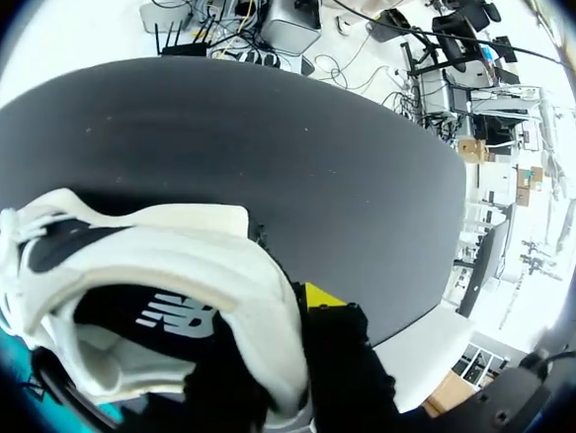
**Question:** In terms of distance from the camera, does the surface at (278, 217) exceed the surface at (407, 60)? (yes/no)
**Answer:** no

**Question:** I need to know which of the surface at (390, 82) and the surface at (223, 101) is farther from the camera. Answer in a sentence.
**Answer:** Between the surface at (390, 82) and the surface at (223, 101), the object deeper in the scene is the surface at (390, 82).

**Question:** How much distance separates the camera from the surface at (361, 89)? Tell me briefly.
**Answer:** The depth of the surface at (361, 89) is 107.5 cm.

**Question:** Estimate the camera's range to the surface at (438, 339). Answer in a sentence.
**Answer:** In this image, the depth of the surface at (438, 339) is roughly 29.5 cm.

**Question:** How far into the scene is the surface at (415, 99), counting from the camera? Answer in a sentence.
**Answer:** Relative to the camera, the surface at (415, 99) sits at a depth of 127.4 cm.

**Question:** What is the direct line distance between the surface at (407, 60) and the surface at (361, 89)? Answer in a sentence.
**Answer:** A string stretched from the surface at (407, 60) to the surface at (361, 89) would measure 80.7 cm.

